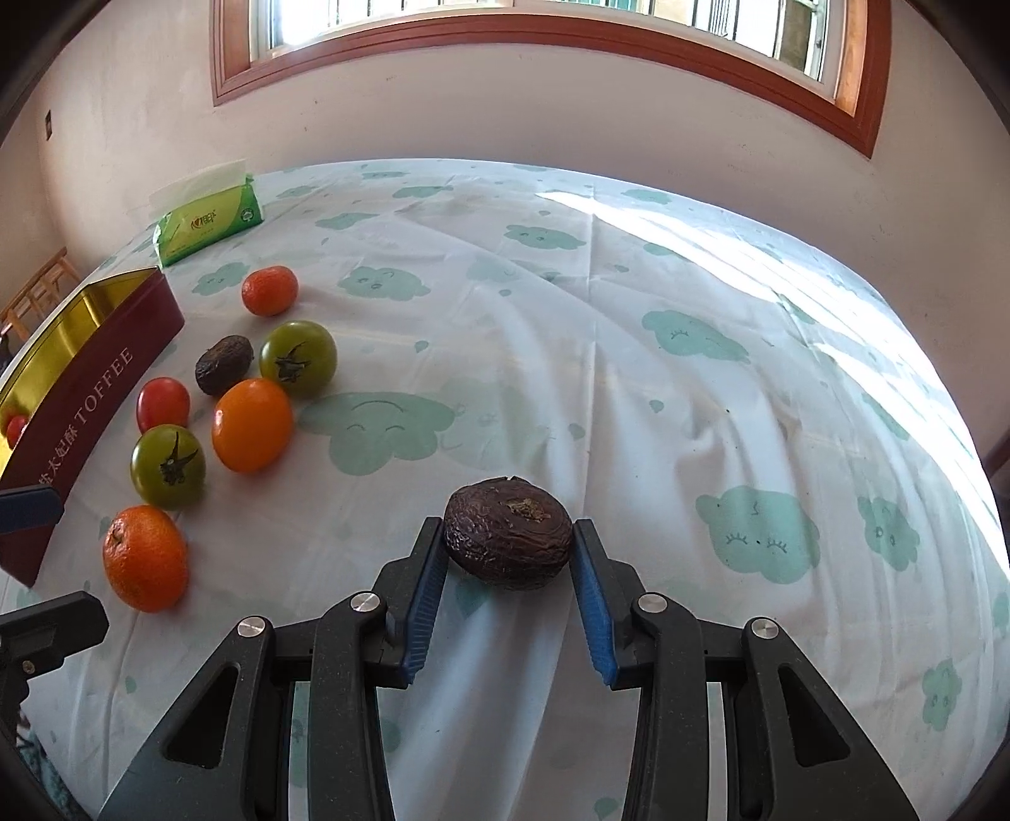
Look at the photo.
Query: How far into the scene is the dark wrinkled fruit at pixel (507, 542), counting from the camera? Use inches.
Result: 4.0 inches
